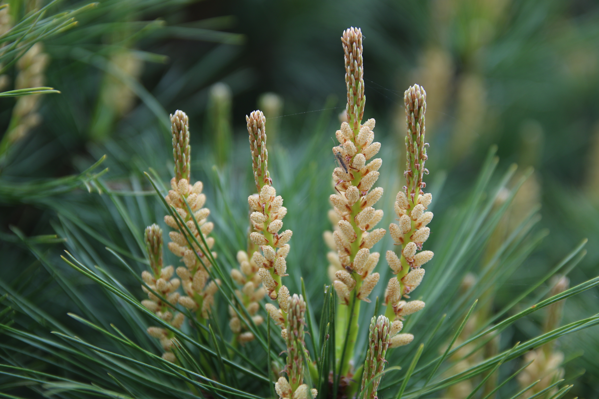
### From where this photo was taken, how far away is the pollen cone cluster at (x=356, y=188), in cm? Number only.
22.3

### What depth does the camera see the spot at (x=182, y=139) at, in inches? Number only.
8.8

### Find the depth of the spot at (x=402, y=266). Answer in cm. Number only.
23.6

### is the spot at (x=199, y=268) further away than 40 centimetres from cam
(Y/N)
N

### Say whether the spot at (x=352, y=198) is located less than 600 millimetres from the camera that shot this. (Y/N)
Y

